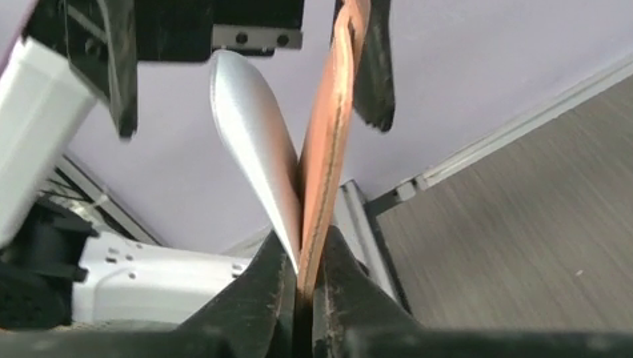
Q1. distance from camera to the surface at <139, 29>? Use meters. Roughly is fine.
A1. 0.24 m.

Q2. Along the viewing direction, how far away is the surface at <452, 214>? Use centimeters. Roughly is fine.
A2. 70 cm.

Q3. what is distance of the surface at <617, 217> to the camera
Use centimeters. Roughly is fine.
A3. 57 cm.

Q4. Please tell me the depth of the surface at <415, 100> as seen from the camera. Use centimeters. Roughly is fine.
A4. 78 cm.

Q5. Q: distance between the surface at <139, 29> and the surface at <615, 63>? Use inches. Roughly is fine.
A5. 28 in.

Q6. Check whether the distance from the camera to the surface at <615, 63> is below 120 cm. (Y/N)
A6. Y.

